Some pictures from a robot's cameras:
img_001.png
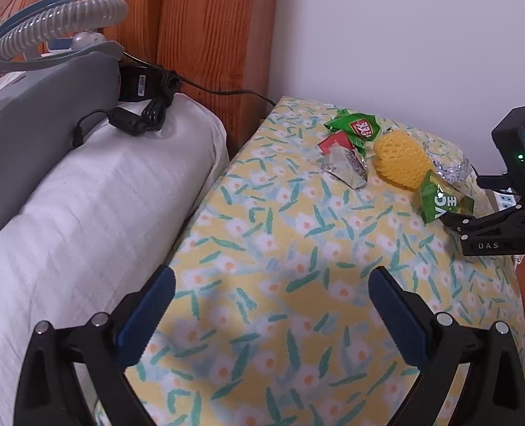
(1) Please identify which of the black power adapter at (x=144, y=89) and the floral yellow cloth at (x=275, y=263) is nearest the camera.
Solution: floral yellow cloth
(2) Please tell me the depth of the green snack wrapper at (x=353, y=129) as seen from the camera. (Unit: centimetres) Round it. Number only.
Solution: 26
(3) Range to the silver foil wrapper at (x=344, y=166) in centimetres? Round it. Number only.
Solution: 23
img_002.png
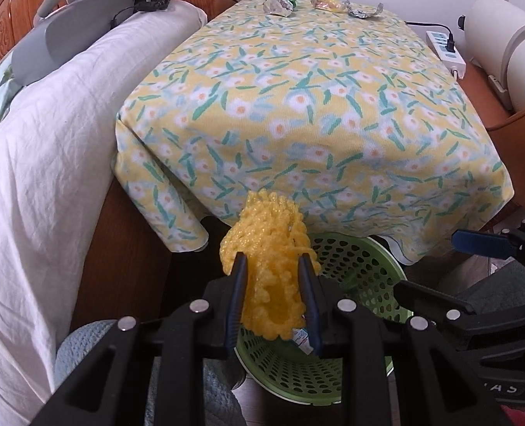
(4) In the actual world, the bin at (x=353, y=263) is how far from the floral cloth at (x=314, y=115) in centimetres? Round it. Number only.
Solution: 31
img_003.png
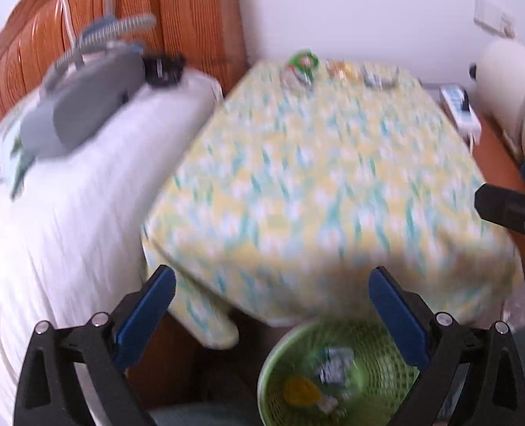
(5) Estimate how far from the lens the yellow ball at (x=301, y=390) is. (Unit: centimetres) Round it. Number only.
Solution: 40
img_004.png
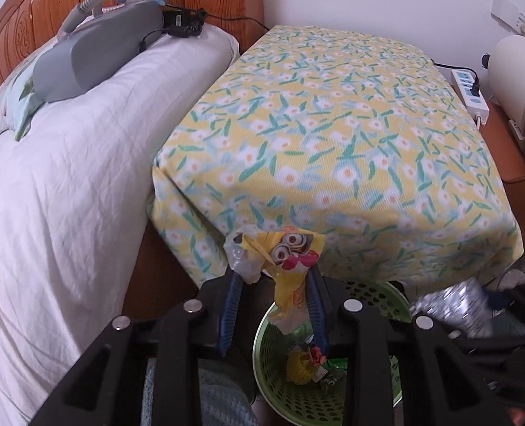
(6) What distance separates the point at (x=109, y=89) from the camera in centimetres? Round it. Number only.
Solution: 21
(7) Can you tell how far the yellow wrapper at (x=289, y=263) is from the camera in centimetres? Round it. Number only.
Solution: 11
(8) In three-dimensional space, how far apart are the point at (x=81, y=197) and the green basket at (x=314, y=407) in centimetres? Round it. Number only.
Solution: 46
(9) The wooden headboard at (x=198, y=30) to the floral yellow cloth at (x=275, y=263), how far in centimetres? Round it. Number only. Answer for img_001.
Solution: 30
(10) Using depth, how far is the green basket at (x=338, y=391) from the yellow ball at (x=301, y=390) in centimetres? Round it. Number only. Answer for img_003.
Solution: 10
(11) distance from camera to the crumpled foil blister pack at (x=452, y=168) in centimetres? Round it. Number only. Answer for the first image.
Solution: 28
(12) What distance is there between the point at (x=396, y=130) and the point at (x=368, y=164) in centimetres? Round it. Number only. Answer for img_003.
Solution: 10
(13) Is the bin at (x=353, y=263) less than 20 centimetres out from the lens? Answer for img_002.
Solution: No.
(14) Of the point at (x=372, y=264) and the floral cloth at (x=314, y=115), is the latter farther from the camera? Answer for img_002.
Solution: No.
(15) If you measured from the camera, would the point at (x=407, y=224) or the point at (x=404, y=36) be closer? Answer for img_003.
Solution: point at (x=407, y=224)
